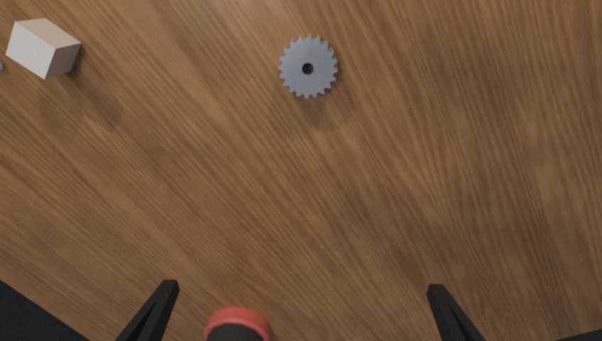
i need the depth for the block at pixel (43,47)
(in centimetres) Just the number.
23.6
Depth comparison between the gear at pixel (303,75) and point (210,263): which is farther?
point (210,263)
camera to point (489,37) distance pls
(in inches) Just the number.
9.6
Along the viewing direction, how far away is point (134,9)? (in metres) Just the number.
0.247
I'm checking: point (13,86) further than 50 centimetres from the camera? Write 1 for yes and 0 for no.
0
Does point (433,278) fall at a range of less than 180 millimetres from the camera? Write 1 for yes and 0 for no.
0
